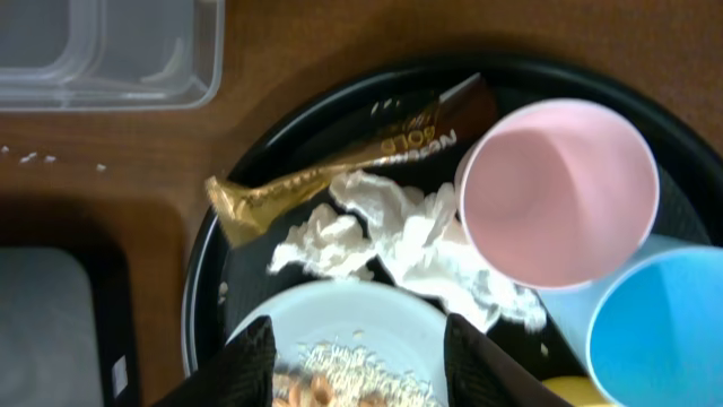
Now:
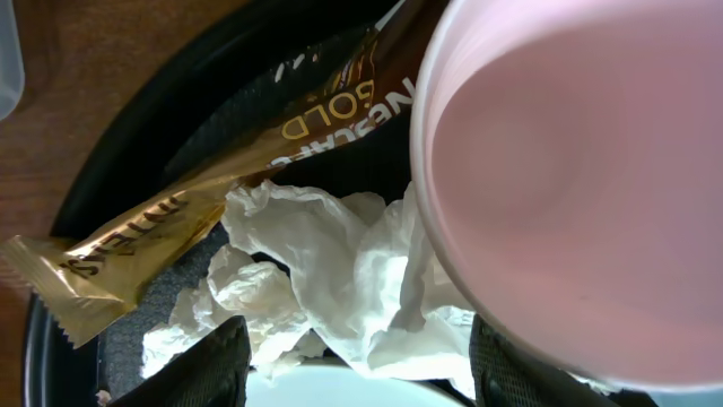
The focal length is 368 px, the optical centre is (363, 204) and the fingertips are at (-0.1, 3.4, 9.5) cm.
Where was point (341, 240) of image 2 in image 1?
[397, 210]
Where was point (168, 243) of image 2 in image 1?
[293, 197]
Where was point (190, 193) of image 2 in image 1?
[325, 170]
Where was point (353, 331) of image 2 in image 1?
[398, 258]
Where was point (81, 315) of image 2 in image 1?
[237, 230]
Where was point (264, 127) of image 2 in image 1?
[370, 141]
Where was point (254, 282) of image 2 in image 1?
[344, 226]
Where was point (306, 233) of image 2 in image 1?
[380, 203]
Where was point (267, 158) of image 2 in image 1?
[370, 159]
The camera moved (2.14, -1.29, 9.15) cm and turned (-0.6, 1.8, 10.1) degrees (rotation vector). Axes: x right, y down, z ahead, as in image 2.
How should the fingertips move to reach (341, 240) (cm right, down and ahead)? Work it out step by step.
Match in image 1: (397, 210)
Lens distortion: small
With the camera's turn undone = (397, 210) rotated by (0.6, -1.8, -10.1) degrees = (386, 201)
Shift in x = 386 − 341 = 45 px
Pixels from centre = 386 − 363 = 23 px
Depth = (focal length × move right − pixels from centre × move ahead) ÷ shift = (368 × 2.14 − 23 × 9.15) ÷ 45 = (787.52 − 210.45) ÷ 45 = 577.07 ÷ 45 = 12.8 cm
Right of the camera = (x − centre x) × depth ÷ focal length = (341 − 363) × 12.8 ÷ 368 = -0.8 cm
Down from the camera = (y − centre y) × depth ÷ focal length = (240 − 204) × 12.8 ÷ 368 = 1.3 cm
From the fingertips = (right, down, depth) − fingertips = (-0.8, 1.3, 12.8) − (-0.1, 3.4, 9.5) = (-0.7, -2.1, 3.3) cm
Would closing now pinch that exact spot? no
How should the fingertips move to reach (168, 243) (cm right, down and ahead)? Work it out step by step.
Match in image 1: (293, 197)
Lens distortion: small
With the camera's turn undone = (293, 197) rotated by (0.6, -1.8, -10.1) degrees = (281, 207)
Shift in x = 281 − 168 = 113 px
Pixels from centre = 281 − 363 = -82 px
Depth = (focal length × move right − pixels from centre × move ahead) ÷ shift = (368 × 2.14 − (-82) × 9.15) ÷ 113 = (787.52 − (-750.3)) ÷ 113 = 1537.82 ÷ 113 = 13.6 cm
Right of the camera = (x − centre x) × depth ÷ focal length = (168 − 363) × 13.6 ÷ 368 = -7.2 cm
Down from the camera = (y − centre y) × depth ÷ focal length = (243 − 204) × 13.6 ÷ 368 = 1.4 cm
From the fingertips = (right, down, depth) − fingertips = (-7.2, 1.4, 13.6) − (-0.1, 3.4, 9.5) = (-7.1, -2.0, 4.1) cm
Would closing now pinch that exact spot? no
